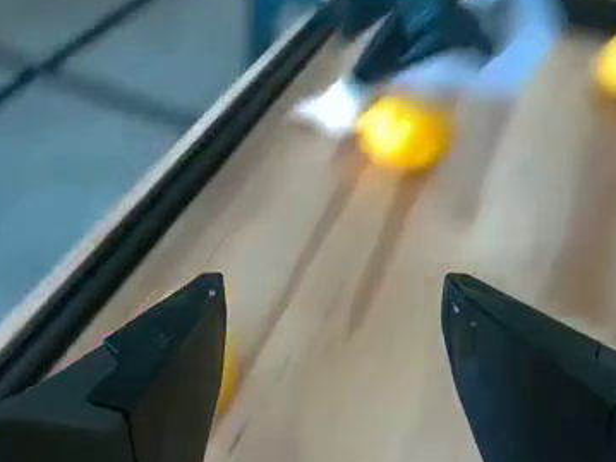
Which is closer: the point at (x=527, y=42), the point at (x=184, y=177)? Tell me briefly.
Closer: the point at (x=184, y=177)
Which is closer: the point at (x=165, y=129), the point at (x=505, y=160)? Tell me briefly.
Closer: the point at (x=505, y=160)
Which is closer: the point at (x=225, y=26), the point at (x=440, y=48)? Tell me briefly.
Closer: the point at (x=440, y=48)
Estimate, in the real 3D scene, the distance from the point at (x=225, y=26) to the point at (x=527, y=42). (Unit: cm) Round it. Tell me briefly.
Estimated: 198 centimetres.
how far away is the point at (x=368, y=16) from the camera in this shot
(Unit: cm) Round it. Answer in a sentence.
Its depth is about 41 centimetres.
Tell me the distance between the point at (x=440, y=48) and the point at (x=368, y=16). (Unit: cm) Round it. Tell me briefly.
About 13 centimetres apart.
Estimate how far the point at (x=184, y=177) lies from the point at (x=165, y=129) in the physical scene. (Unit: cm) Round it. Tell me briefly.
Estimated: 147 centimetres.
